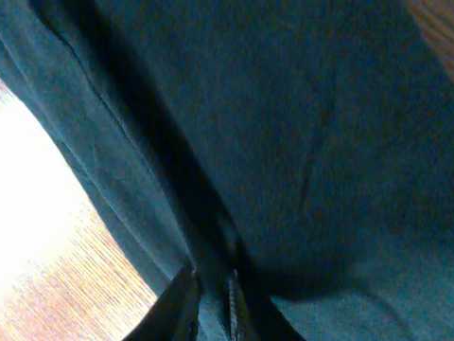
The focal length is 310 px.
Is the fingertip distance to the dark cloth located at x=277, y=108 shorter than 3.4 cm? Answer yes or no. No.
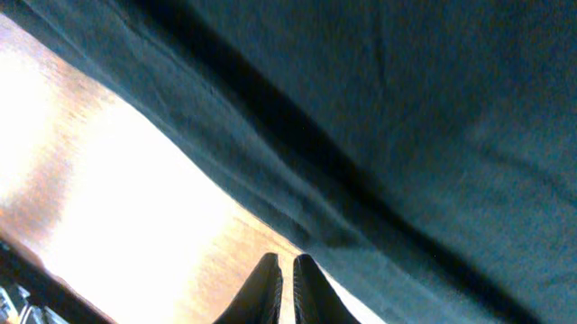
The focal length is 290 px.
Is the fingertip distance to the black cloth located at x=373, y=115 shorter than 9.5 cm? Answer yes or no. Yes.
